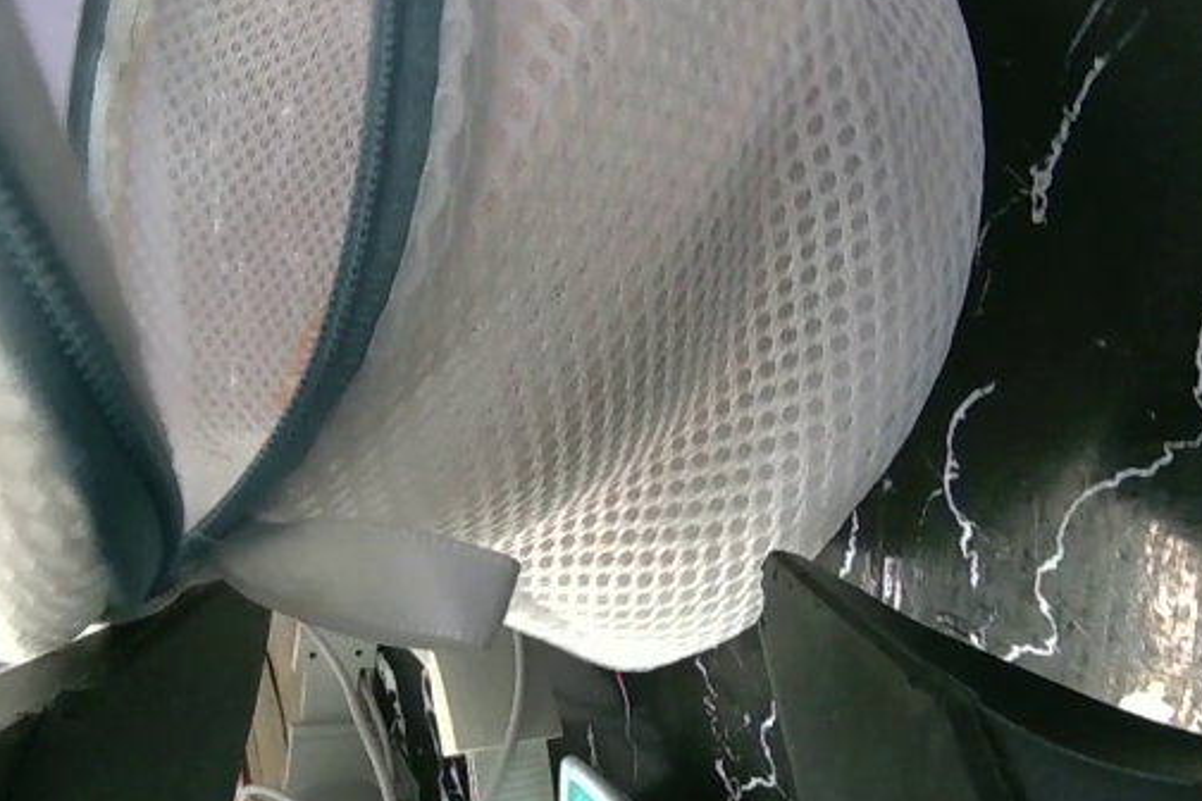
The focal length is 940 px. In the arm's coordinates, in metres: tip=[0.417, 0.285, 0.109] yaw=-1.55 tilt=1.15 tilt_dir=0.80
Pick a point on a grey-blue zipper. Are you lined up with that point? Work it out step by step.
Grey-blue zipper: at (363, 206)
Going straight down, the gripper lands at: (546, 567)
Gap right in the picture ≈ 0.023 m, ignoring height (the point only appears left of the landing spot because of the viewpoint)
Gap up in the picture ≈ 0.054 m
Picture right, in the arm's axes = (cos(yaw), sin(yaw)) = (cos(-1.55), sin(-1.55)) = (0.021, -1.000)
Picture up, in the arm's axes = (-sin(yaw), cos(yaw)) = (1.000, 0.021)
Move = gap right × picture right + gap up × picture up = 0.023 × (0.021, -1.000) + 0.054 × (1.000, 0.021) = (0.054, -0.022) m
Target = tip + move = (0.417, 0.285) + (0.054, -0.022) = (0.471, 0.263) m
Length of the move = √(0.054² + (-0.022)²) = 0.058 m
Lined up (within 0.02 m)? 0.058 ≥ 0.02, so no
